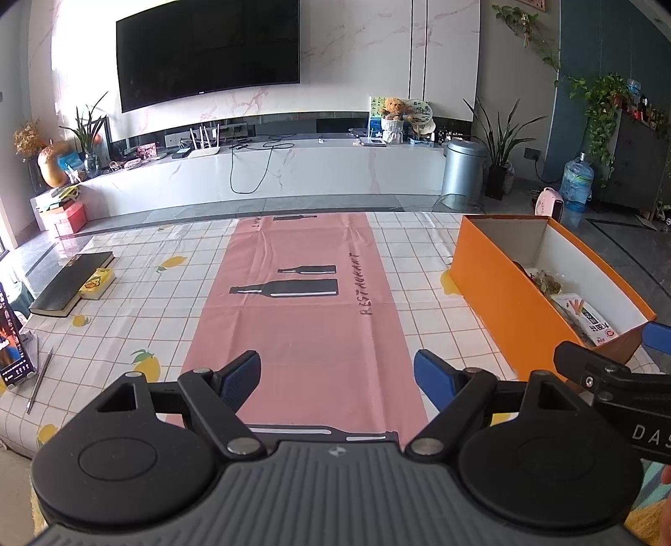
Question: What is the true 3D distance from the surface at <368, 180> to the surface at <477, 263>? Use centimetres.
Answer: Estimated: 150.9 centimetres.

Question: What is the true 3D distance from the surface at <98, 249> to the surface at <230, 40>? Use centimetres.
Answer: Estimated: 149.8 centimetres.

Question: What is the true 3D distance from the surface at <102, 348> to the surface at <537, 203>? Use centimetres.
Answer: Estimated: 218.1 centimetres.

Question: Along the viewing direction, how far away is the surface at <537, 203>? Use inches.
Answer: 65.8 inches.

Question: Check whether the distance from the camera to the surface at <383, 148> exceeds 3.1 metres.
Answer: No

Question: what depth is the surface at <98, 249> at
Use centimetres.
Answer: The depth is 59.6 centimetres.

